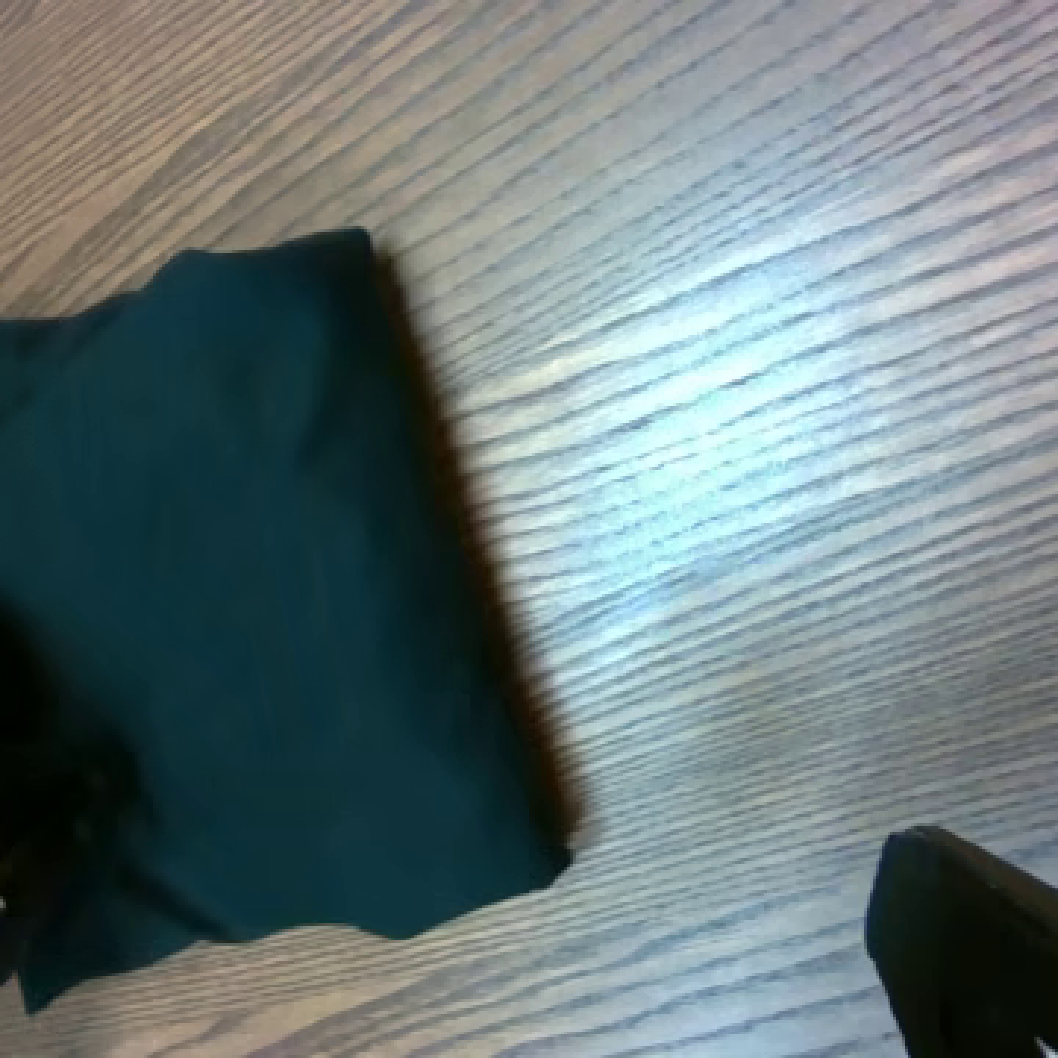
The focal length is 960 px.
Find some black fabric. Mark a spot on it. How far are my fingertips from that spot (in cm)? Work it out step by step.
Where the fingertips would meet: at (424, 874), depth: about 9.5 cm
Black fabric: at (177, 583), depth: about 25.9 cm
Ahead = object depth - fingertip depth = 25.9 - 9.5 = 16.4 cm
Right of the fingertips: about -6.7 cm
Down from the fingertips: about -1.9 cm
Distance = sqrt(ahead^2 + right^2 + down^2) = sqrt(16.4^2 + (-6.7)^2 + (-1.9)^2) = 17.8 cm
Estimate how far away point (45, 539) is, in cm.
27.4
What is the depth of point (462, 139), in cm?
28.4
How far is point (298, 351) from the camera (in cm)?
24.2
